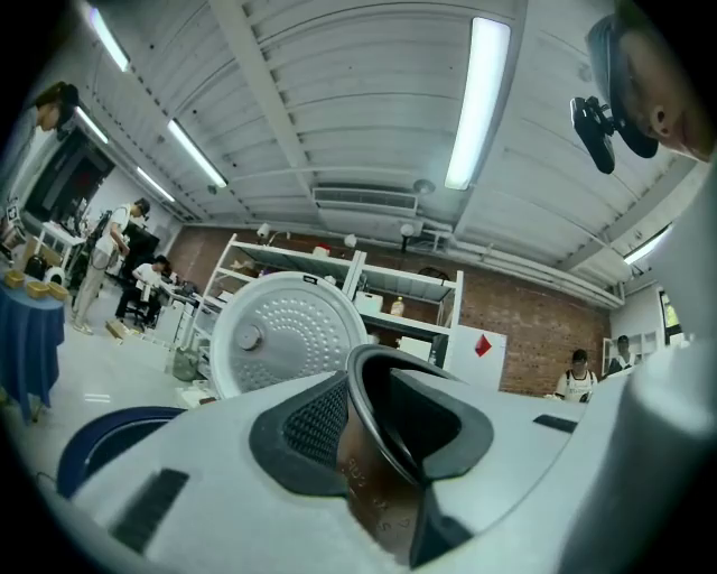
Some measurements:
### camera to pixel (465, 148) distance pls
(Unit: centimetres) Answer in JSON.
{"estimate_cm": 85}

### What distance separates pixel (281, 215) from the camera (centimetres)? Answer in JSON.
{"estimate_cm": 287}

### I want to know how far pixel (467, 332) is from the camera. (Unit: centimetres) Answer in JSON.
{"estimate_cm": 130}

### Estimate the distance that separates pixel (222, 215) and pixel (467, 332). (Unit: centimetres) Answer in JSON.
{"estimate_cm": 528}

